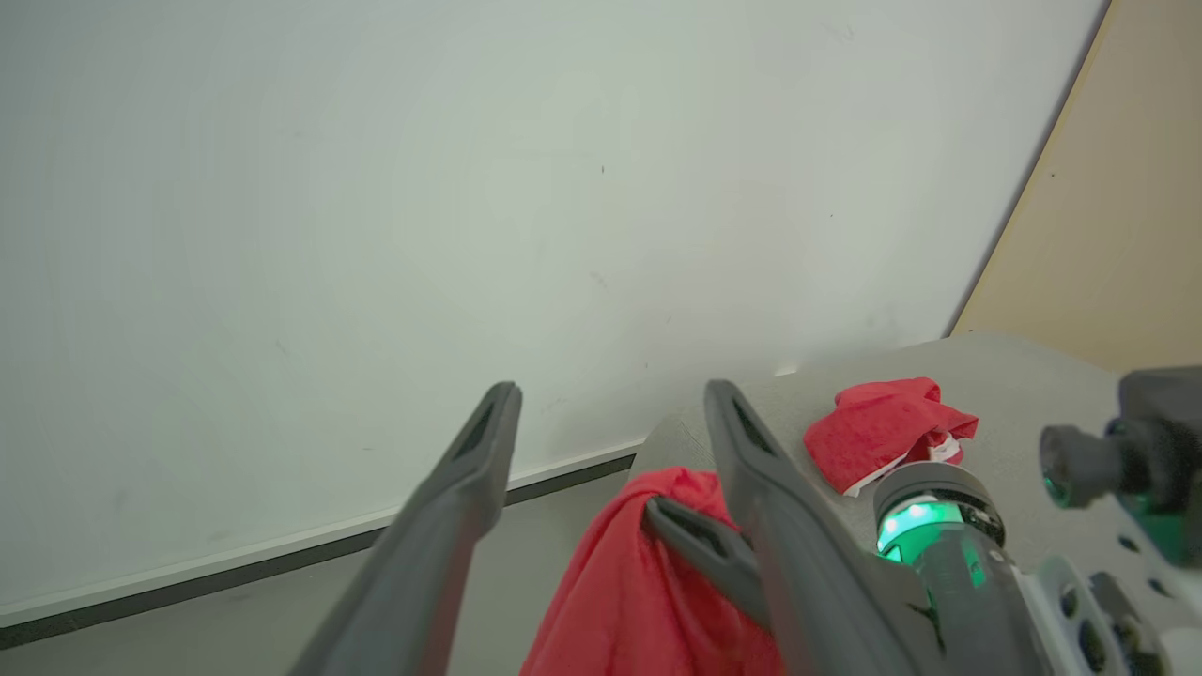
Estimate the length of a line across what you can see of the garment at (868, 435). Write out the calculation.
Physical size ~ 16.6 cm
Edges: (810, 454), (955, 409)
Size in pixels = sqrt((955 - 810)**2 + (454 - 409)**2) = 152 px
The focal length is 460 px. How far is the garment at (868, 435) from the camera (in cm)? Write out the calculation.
Distance from the camera = focal length * physical size / size in pixels = 460 * 16.6 / 152 = 50.2 cm
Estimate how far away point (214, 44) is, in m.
0.398
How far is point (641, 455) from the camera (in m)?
0.665
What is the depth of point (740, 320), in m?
0.958
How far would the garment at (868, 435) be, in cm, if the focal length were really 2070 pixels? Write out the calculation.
Distance from the camera = focal length * physical size / size in pixels = 2070 * 16.6 / 152 = 226.1 cm
